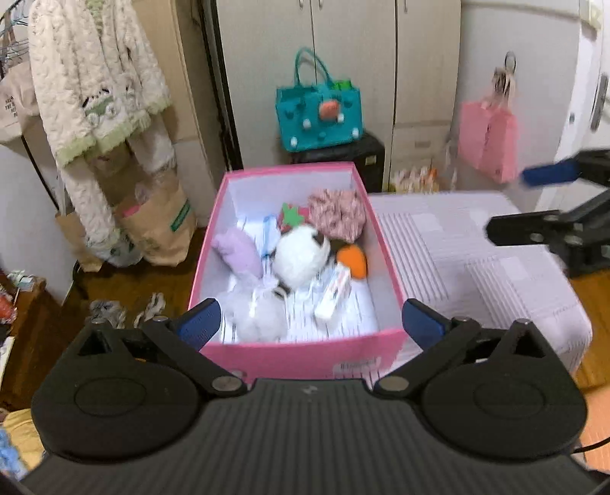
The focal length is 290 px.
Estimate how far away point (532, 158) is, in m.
0.764
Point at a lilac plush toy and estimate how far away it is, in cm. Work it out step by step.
Location: (236, 246)
Edge pixels: (224, 233), (260, 277)
Span in pixels = √((260 − 224)² + (277 − 233)²) = 57 px
True span ≈ 7.8 cm
Depth = focal length × true span / span in pixels = 290 × 7.8 / 57 = 39.7 cm
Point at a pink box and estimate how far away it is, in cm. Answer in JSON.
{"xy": [257, 193], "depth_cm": 45.6}
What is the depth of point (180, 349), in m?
0.073
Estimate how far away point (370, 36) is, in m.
0.908
